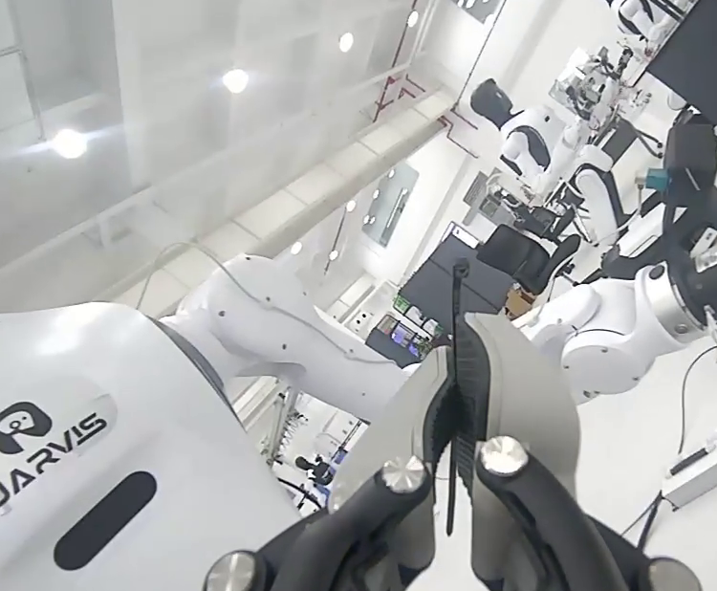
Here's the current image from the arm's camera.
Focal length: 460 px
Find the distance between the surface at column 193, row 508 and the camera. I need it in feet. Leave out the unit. 1.1
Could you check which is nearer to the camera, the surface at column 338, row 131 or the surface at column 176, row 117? surface at column 176, row 117
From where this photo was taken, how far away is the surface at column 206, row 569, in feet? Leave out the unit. 1.0
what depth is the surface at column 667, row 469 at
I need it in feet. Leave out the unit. 4.4
